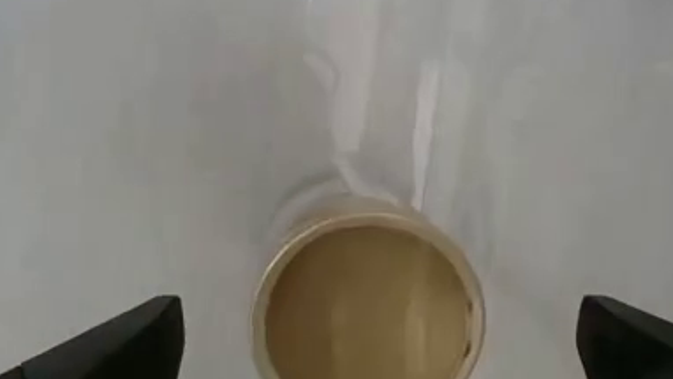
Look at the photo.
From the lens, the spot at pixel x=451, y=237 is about 255 mm away.
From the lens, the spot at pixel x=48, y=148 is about 235 mm away.
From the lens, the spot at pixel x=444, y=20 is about 240 mm away.
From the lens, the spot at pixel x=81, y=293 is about 245 mm away.
